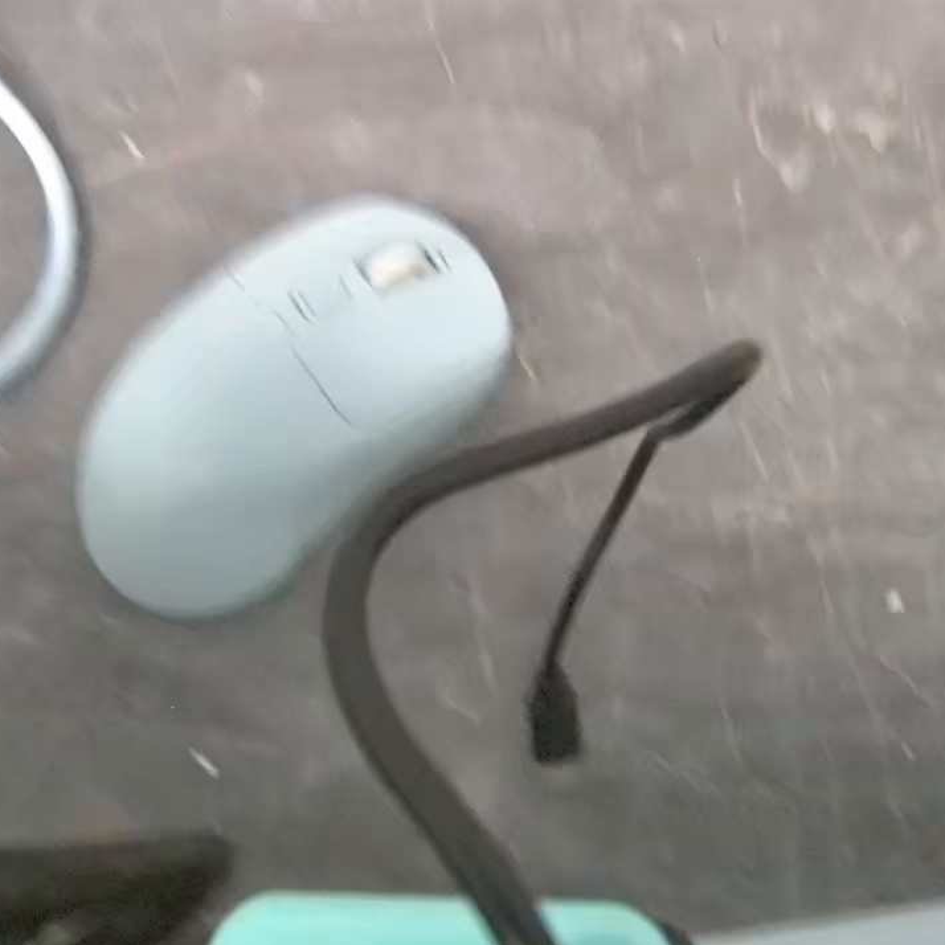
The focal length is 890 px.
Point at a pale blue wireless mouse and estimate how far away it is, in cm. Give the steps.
Pixel: (319, 367)
Edge pixels: (94, 560), (467, 240)
Apparent size = √((467 − 94)² + (560 − 240)²) = 491 px
Real size ≈ 11.0 cm
Distance = focal length × real size ÷ apparent size = 890 × 11.0 ÷ 491 = 19.9 cm
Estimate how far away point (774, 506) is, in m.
0.199
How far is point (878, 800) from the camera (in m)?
0.174
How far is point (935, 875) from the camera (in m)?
0.169
